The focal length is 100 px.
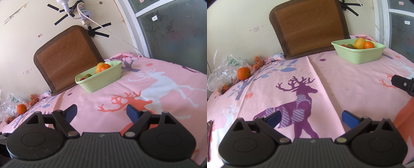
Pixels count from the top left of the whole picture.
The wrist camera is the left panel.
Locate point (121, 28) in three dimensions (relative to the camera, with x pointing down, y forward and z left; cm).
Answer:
(-38.0, 58.0, -12.7)

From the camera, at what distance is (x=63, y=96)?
40.8 centimetres

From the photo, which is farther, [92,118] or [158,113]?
[92,118]

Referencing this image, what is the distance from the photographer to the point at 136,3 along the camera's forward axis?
376 millimetres

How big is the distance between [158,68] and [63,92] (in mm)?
440

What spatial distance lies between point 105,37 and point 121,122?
0.554 metres

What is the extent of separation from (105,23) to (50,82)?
53.3 centimetres

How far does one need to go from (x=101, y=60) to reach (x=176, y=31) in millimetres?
458

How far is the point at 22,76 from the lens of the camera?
1.691ft

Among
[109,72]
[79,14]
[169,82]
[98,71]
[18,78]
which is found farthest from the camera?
[18,78]

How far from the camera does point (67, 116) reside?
99mm

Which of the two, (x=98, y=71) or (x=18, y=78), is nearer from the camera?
(x=98, y=71)

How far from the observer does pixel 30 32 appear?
444 millimetres

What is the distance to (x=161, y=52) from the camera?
436 mm

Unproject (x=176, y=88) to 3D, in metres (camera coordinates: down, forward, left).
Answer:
(0.010, 0.171, -0.162)

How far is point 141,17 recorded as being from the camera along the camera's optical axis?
420 millimetres

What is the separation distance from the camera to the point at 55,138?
46 mm
